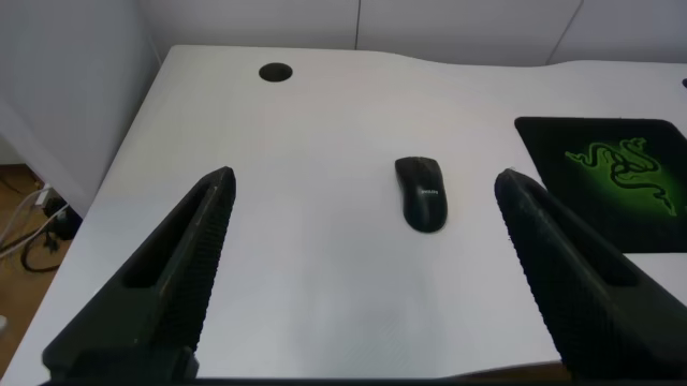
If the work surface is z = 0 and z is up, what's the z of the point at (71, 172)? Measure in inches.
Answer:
Its height is 1.8 in.
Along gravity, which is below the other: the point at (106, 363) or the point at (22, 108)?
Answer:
It's the point at (22, 108).
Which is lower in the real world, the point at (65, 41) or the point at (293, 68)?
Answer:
It's the point at (293, 68).
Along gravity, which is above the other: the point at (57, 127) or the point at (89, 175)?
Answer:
The point at (57, 127) is higher.
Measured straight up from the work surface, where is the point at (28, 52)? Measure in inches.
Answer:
It's 6.2 in up.
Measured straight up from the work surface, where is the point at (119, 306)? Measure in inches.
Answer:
Its height is 11.3 in.
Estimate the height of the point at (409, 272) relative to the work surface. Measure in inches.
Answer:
Its height is 0.0 in.
